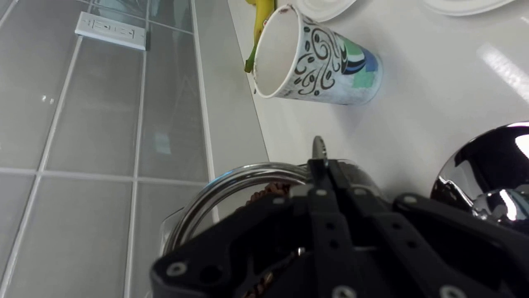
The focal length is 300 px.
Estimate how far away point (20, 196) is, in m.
0.330
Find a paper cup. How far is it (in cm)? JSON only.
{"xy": [313, 66], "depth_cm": 26.6}
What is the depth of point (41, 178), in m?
0.350
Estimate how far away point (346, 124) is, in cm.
35.3
